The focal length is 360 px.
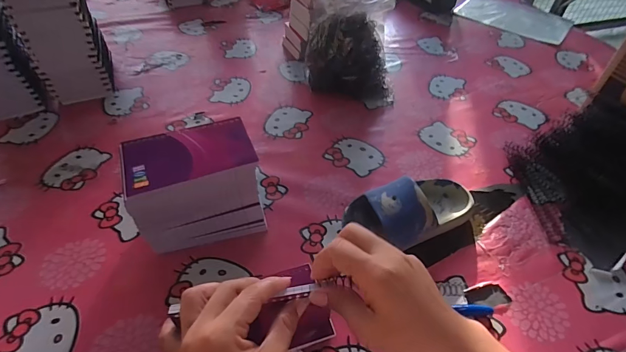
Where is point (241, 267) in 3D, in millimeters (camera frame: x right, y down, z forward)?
(-83, 106, 414)

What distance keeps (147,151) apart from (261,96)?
0.30 m

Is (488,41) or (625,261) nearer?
(625,261)

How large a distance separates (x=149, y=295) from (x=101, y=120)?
0.33m

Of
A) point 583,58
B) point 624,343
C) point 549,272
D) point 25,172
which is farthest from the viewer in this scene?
point 583,58

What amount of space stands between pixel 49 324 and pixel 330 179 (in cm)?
35.8

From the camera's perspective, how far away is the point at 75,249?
0.42 m

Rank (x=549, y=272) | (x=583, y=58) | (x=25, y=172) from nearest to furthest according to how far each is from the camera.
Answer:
1. (x=549, y=272)
2. (x=25, y=172)
3. (x=583, y=58)

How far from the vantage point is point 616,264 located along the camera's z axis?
16.57 inches

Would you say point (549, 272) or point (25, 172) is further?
point (25, 172)

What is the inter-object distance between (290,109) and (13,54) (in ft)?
1.37

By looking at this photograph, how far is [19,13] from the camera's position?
500mm

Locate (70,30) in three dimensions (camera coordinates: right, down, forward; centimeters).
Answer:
(-36.8, -22.2, 54.3)

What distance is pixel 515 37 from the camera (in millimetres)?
826

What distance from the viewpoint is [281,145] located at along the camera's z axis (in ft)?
1.82

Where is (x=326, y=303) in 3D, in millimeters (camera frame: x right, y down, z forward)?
(10, 100, 281)

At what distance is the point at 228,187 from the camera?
38.2cm

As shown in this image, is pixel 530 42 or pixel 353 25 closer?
pixel 353 25

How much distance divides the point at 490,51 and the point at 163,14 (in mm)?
757

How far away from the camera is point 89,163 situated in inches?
20.41

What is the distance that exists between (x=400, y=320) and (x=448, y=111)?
474mm

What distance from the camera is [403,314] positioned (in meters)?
0.24

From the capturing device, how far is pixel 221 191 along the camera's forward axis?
1.257ft
